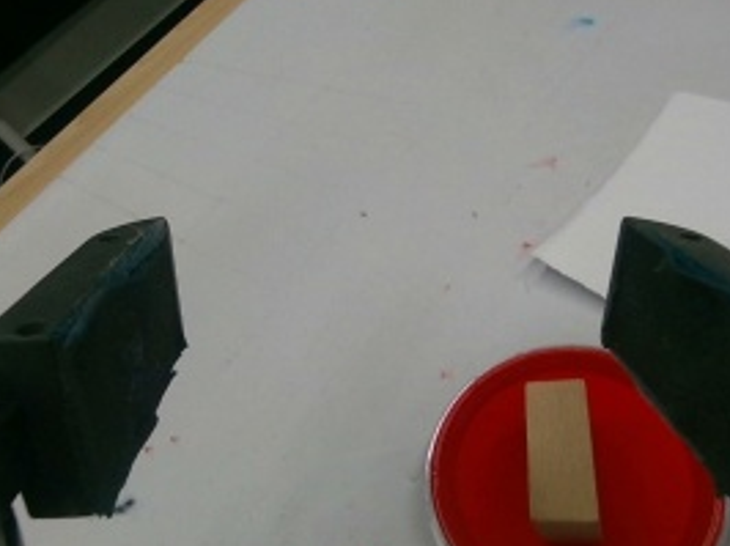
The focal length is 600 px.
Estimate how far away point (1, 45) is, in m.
1.444
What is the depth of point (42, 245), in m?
0.347
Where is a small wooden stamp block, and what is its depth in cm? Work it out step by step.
Pixel: (563, 459)
Edge pixels: (552, 383), (568, 541)
Apparent span = √((568 − 552)² + (541 − 383)²) = 159 px
Physical span ≈ 3.7 cm
Depth = focal length × physical span / apparent span = 600 × 3.7 / 159 = 14.0 cm
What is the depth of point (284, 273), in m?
0.261
